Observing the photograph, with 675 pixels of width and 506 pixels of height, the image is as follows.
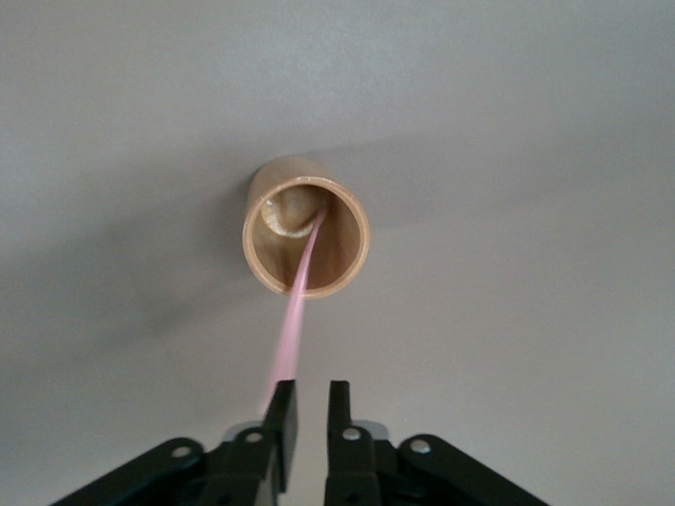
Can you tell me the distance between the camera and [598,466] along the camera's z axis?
0.57 m

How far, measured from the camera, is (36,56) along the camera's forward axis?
0.995 feet

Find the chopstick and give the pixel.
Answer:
(297, 307)

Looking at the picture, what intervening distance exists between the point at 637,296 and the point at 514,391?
182 mm

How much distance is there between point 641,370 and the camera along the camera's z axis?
0.52m

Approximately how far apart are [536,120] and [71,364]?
1.647 feet

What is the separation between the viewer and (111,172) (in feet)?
1.11

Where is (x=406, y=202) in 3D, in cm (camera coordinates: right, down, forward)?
(6.3, -4.9, 39.0)

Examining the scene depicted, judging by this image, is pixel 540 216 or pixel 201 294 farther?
pixel 540 216

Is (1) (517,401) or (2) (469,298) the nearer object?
(2) (469,298)

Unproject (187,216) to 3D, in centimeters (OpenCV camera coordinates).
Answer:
(-13.6, -3.4, 36.1)

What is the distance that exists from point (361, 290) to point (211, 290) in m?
0.15

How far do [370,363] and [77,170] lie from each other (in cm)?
33.2

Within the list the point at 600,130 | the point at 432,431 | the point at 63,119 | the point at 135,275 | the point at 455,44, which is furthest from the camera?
the point at 432,431

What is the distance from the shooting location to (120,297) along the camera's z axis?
376mm

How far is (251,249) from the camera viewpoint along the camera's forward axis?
0.28 meters

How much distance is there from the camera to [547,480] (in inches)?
22.08

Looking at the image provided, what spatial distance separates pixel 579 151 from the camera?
40.0 centimetres
